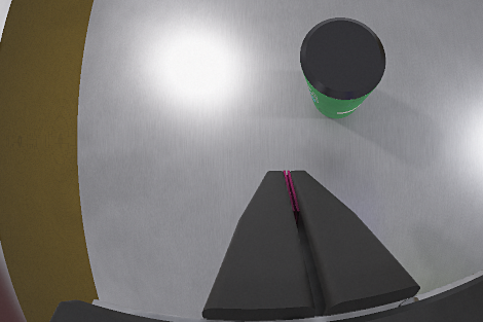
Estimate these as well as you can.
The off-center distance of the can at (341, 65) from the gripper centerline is 3.7 cm to the right.
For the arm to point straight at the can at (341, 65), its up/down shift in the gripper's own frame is 4.5 cm up.
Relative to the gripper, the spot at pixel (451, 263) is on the right.
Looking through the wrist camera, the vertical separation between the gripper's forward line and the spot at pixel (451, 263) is 16.6 cm down.
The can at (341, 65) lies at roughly 13.4 cm from the camera.
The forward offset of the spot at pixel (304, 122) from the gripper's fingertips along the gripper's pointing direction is 16.5 cm.
